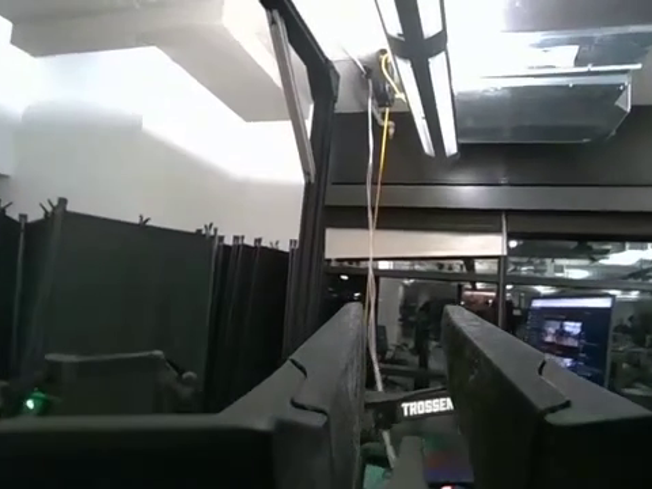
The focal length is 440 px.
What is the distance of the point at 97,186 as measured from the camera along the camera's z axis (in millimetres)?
2884

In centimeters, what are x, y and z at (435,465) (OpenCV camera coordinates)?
(35.1, 70.7, 137.7)

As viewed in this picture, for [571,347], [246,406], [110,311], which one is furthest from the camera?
[110,311]

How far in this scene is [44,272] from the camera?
6.990ft

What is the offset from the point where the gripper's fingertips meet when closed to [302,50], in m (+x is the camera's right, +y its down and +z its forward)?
(-0.061, -0.357, 0.667)

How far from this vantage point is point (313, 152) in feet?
2.779

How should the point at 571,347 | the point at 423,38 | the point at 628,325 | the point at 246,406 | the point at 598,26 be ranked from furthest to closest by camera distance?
the point at 628,325
the point at 598,26
the point at 423,38
the point at 571,347
the point at 246,406

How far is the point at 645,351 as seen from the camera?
294.8 cm

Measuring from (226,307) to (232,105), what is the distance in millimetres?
1736

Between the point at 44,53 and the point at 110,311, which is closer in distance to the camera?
the point at 110,311

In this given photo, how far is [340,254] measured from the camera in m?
3.878

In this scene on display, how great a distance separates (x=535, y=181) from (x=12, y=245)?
3.454 m

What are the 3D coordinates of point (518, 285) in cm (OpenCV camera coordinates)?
(151.6, 32.6, 334.0)

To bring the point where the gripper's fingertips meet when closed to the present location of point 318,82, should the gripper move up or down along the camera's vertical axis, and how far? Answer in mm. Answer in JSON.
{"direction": "up", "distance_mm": 326}

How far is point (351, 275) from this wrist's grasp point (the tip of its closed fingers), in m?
3.767

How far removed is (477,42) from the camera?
218.9 cm

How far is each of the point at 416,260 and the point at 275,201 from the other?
1.268 metres

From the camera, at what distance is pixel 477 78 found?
2.537m

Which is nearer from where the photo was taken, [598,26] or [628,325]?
[598,26]

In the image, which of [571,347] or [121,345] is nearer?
[571,347]

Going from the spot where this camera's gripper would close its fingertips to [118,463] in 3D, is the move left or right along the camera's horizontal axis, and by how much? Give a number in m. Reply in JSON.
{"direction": "left", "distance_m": 0.038}

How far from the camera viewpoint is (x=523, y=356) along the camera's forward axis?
0.238 feet

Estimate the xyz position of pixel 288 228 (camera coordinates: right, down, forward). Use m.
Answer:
(-0.272, -0.119, 3.376)

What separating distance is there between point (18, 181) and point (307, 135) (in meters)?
3.042

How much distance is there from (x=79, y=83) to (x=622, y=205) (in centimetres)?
398.3

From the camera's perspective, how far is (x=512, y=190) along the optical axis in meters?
3.397

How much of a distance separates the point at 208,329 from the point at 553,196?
2.685 metres
